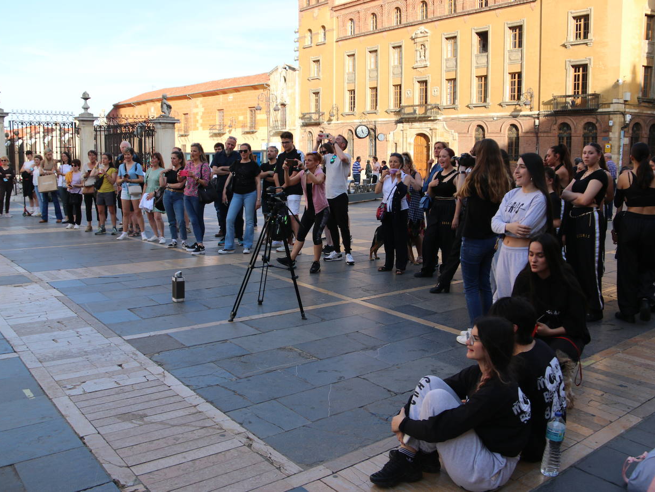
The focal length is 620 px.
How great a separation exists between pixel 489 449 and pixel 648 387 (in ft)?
6.91

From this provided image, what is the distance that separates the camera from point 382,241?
9.08 metres

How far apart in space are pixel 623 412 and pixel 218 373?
2.81 metres

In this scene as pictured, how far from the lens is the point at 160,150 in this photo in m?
20.2

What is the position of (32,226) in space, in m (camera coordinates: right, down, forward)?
(-6.56, -0.44, 13.64)

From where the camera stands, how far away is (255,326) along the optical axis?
5.87 m

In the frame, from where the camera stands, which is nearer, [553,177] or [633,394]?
[633,394]

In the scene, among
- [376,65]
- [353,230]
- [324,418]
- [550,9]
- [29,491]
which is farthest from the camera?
[376,65]

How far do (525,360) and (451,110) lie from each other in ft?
130

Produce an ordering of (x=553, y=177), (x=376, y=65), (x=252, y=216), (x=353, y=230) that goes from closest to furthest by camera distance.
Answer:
(x=553, y=177) < (x=252, y=216) < (x=353, y=230) < (x=376, y=65)

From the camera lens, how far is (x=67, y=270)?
27.8 ft

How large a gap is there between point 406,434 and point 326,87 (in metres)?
48.0

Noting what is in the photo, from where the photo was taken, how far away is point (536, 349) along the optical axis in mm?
3410

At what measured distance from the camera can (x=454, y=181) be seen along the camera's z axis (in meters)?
7.82

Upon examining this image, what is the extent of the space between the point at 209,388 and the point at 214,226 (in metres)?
10.1

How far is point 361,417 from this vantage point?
3908 millimetres

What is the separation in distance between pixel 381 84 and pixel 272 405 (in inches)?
1713

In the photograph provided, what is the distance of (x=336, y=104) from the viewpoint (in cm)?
4845

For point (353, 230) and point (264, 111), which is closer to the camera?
point (353, 230)

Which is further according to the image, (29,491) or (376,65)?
(376,65)

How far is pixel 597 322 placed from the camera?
6.32 metres

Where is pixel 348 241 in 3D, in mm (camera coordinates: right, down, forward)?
(319, -68, 9185)

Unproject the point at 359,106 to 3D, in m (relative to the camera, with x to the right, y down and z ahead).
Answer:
(2.45, -10.65, 47.04)
